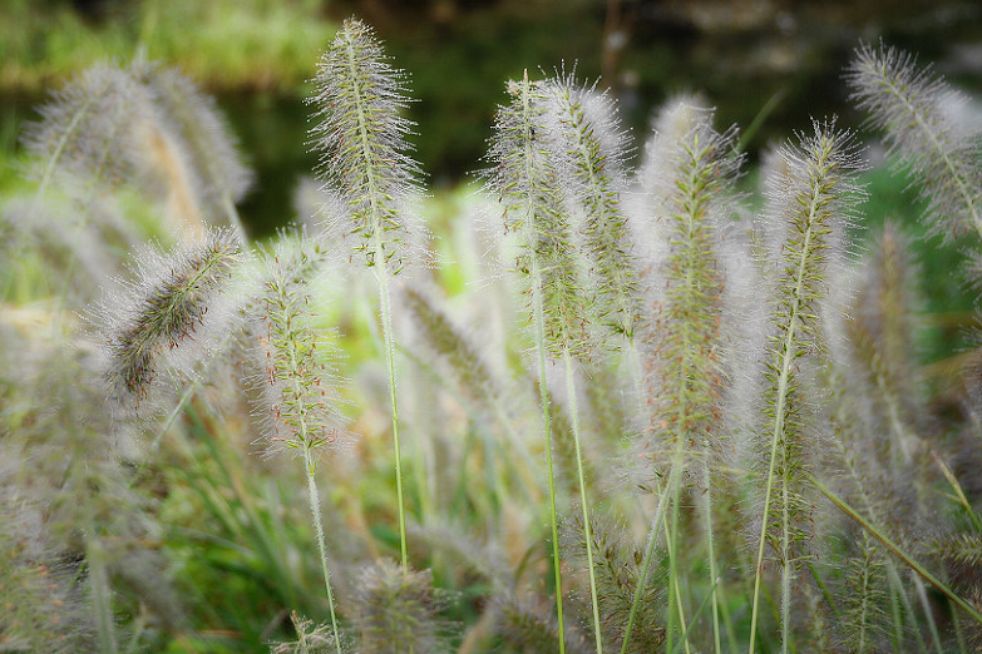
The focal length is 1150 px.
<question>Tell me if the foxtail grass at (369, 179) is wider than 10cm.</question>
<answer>no</answer>
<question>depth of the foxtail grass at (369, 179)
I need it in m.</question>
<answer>0.56m</answer>
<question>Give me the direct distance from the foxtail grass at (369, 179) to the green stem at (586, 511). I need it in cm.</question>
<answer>19cm</answer>
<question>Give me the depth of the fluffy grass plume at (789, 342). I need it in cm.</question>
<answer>55cm</answer>
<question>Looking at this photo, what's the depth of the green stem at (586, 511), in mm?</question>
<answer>564mm</answer>
